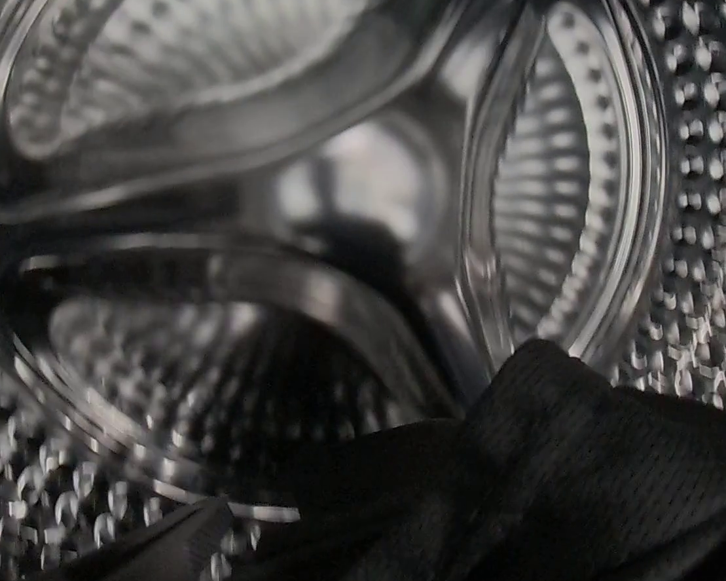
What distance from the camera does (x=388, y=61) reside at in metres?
0.146

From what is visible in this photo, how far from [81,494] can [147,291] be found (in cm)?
13.2

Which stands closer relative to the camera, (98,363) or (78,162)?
(78,162)

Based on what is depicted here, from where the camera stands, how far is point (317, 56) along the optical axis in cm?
14.5

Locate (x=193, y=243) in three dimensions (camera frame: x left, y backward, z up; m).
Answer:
(0.086, -0.163, 0.025)

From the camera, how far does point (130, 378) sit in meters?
0.174

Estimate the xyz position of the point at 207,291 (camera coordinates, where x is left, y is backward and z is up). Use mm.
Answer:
(84, -176, 1)

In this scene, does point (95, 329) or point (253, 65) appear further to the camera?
point (95, 329)

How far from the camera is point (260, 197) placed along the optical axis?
0.516ft

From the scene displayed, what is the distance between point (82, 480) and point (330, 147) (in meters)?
0.238

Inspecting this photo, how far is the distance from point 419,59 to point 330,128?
0.177 feet

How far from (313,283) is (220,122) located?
3.53 inches

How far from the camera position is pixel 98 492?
0.156m

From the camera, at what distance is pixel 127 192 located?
0.150 metres

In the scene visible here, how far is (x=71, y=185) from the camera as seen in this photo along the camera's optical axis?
0.147 m

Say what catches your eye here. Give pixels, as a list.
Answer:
- black garment (580,531)

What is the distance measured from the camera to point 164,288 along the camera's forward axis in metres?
0.173
